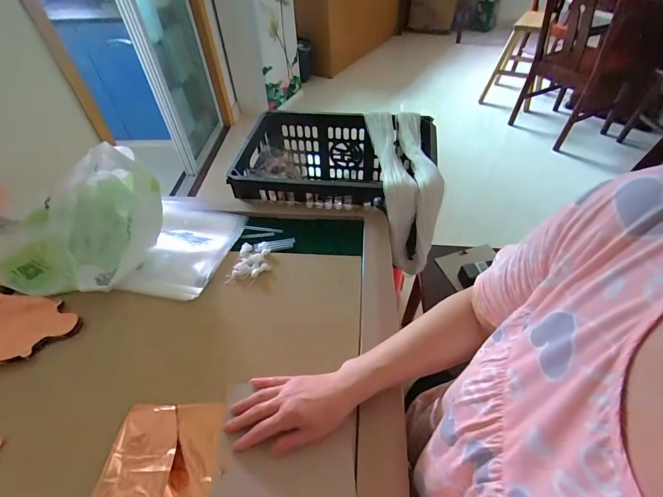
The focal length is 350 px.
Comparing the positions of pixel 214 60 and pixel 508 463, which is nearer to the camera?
pixel 508 463

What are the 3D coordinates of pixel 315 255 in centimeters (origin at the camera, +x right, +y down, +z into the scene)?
(-3.0, 1.3, 63.9)

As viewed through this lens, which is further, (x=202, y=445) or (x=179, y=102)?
(x=179, y=102)

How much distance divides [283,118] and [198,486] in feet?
2.63

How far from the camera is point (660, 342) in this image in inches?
7.55

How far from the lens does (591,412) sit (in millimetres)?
213

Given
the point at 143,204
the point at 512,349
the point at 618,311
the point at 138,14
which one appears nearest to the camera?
the point at 618,311

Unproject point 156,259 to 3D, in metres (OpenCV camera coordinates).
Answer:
(-0.321, 0.020, 0.637)

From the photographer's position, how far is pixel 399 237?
76.4 cm

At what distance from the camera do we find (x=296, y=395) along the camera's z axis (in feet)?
1.39

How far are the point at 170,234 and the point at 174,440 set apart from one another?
1.231 ft

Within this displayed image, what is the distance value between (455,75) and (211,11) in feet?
5.73

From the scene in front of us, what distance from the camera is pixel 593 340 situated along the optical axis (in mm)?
230

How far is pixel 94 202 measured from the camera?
673 millimetres

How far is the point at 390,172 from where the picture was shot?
73.3cm

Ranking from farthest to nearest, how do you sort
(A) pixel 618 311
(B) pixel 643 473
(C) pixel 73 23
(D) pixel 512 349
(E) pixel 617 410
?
1. (C) pixel 73 23
2. (D) pixel 512 349
3. (A) pixel 618 311
4. (E) pixel 617 410
5. (B) pixel 643 473

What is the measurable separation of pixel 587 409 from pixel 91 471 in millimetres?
530

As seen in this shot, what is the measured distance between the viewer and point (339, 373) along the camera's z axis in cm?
44.4

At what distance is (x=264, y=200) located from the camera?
775 millimetres

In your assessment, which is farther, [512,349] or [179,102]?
[179,102]

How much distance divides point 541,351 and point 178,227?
62.9 cm

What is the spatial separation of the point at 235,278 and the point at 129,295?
0.17 m

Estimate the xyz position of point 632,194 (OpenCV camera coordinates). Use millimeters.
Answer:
(209, -37, 242)
